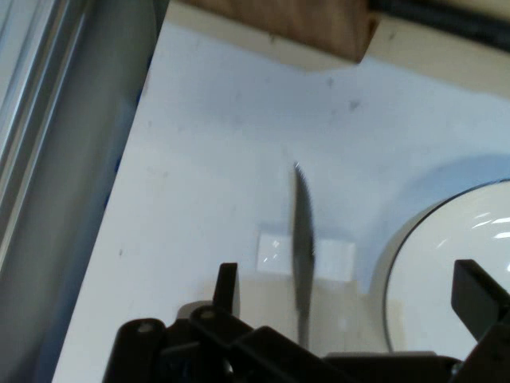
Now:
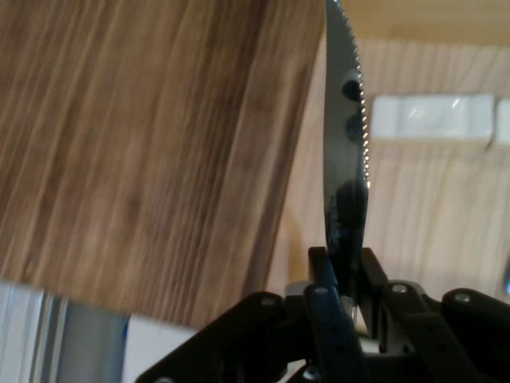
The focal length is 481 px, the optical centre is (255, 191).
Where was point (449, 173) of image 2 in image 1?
out of view
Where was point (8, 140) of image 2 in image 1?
out of view
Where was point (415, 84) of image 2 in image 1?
out of view
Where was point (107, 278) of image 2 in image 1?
out of view
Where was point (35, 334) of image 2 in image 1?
[46, 16]
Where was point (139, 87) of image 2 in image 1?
out of view
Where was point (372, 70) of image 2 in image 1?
out of view
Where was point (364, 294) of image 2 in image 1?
on the gripper
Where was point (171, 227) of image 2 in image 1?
out of view
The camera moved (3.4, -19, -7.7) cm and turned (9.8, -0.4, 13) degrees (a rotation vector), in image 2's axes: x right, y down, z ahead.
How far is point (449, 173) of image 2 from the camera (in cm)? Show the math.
In image 1: out of view, so can't triangulate
Estimated depth ≈ 45.7 cm
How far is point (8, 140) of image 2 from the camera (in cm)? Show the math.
In image 1: out of view, so can't triangulate
Estimated depth ≈ 46.0 cm
